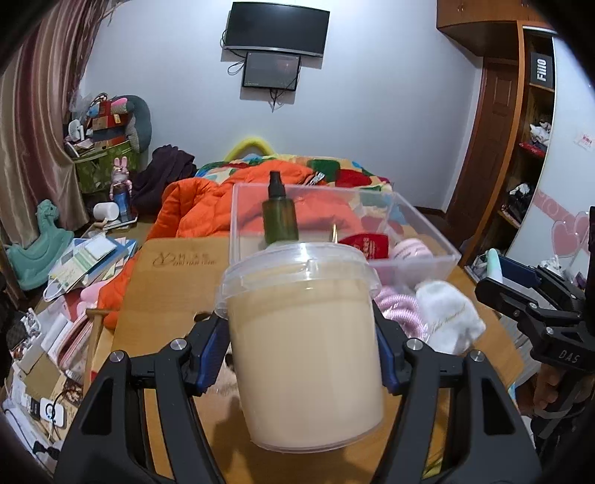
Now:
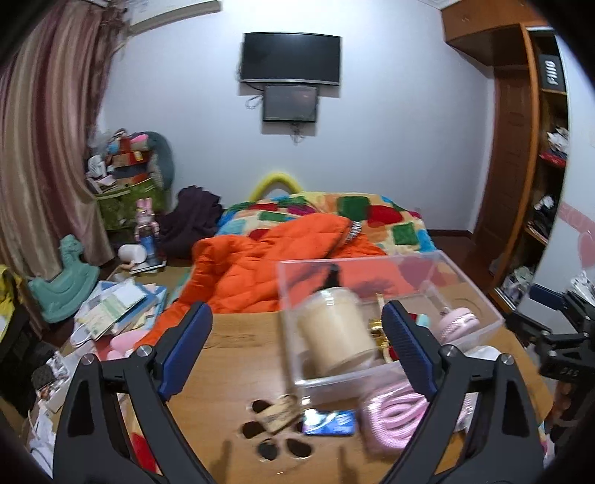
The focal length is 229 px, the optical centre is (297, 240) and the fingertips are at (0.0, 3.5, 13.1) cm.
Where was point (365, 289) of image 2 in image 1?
[321, 224]
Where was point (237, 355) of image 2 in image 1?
[189, 271]
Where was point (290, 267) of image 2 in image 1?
[243, 190]
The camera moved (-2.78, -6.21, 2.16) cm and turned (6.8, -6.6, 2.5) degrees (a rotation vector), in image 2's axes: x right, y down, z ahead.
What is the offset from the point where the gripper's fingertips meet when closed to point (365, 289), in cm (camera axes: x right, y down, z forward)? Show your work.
In image 1: (321, 224)
Lens distortion: too large to triangulate
Estimated depth ≈ 31.5 cm
Right of the camera ≈ 9.9 cm
Down from the camera ≈ 7.1 cm
From the fingertips = (right, down, depth) − fingertips = (9.9, 7.1, 31.5) − (0.0, 3.5, 13.1) = (9.9, 3.6, 18.4) cm
Would closing now pinch that exact spot? no
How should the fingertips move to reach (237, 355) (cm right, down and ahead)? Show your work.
In image 1: (189, 271)
Lens distortion: too large to triangulate
Estimated depth ≈ 23.5 cm
Right of the camera ≈ -7.0 cm
Down from the camera ≈ 13.4 cm
From the fingertips = (right, down, depth) − fingertips = (-7.0, 13.4, 23.5) − (0.0, 3.5, 13.1) = (-7.0, 9.9, 10.4) cm
Would closing now pinch that exact spot? no
